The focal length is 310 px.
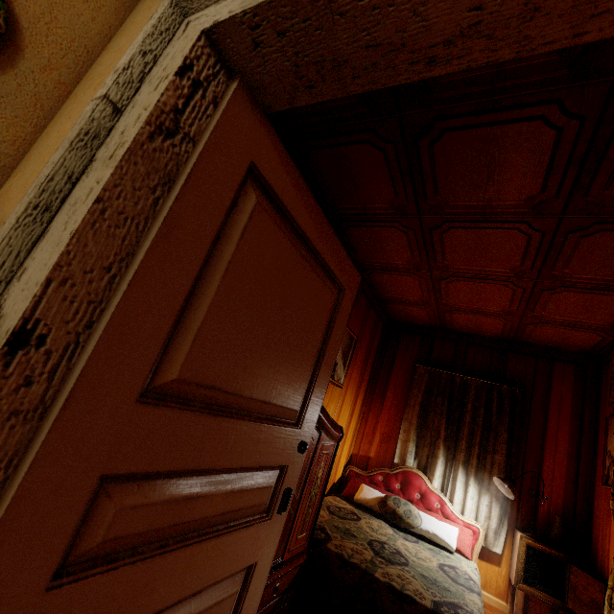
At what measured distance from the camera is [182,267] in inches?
28.8

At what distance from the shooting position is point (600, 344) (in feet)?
10.5

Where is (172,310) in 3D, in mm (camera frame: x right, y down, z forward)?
(-319, 8, 726)

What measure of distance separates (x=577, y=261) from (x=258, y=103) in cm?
245

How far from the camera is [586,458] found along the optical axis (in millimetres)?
3209

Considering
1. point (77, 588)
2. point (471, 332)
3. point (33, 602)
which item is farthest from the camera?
point (471, 332)

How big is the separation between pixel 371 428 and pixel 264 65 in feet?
14.0

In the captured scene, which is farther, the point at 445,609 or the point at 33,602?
the point at 445,609

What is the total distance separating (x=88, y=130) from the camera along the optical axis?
2.24ft

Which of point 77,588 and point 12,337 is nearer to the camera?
point 12,337

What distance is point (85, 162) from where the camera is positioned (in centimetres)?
68

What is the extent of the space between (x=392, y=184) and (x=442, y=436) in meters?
3.07

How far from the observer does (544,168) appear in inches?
63.7

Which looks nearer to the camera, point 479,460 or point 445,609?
point 445,609

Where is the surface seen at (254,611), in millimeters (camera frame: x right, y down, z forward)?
(-214, 1249, 1259)

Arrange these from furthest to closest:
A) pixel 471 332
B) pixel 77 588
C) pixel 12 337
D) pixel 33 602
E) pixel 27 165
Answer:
pixel 471 332, pixel 27 165, pixel 77 588, pixel 33 602, pixel 12 337

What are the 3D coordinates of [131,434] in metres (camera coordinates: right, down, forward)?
(-0.39, 0.28, 0.69)

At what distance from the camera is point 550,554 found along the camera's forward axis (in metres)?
2.79

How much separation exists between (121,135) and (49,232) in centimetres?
25

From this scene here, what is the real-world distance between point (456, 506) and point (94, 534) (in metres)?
3.90

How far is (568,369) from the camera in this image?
356 cm

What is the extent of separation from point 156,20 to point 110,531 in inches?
48.1

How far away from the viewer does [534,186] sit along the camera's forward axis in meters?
1.74
